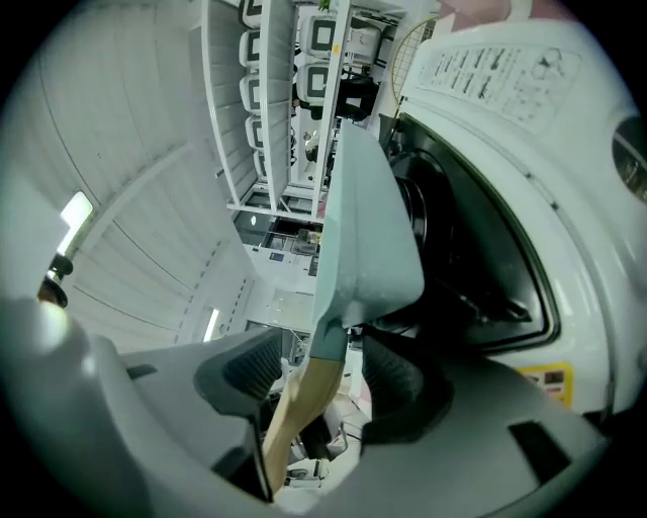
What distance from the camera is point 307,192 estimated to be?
5.429 m

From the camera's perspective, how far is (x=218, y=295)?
3.057 metres

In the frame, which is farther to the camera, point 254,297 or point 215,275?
point 254,297

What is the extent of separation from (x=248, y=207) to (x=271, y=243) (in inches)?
158.29

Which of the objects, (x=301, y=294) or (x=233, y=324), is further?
(x=301, y=294)

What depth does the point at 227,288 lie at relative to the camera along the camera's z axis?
11.351ft

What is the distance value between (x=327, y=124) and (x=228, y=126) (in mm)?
883

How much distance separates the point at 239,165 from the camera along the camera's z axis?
1.316m

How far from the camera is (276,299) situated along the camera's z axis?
477.8 cm

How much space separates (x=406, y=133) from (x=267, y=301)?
5.209 meters

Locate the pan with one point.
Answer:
[370,223]

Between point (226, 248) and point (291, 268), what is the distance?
2468 mm

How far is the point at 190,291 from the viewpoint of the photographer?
213.9cm

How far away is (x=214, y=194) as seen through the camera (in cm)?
224.7

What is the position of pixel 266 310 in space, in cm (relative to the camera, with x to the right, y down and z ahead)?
(-181.8, 166.0, 463.7)

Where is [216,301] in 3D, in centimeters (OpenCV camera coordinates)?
(-237.6, 97.5, 297.8)

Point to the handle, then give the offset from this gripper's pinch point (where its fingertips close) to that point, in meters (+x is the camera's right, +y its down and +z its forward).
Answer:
(302,401), offset (-0.003, 0.018, -0.047)

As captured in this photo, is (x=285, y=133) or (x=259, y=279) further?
(x=259, y=279)

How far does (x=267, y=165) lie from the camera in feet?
3.679
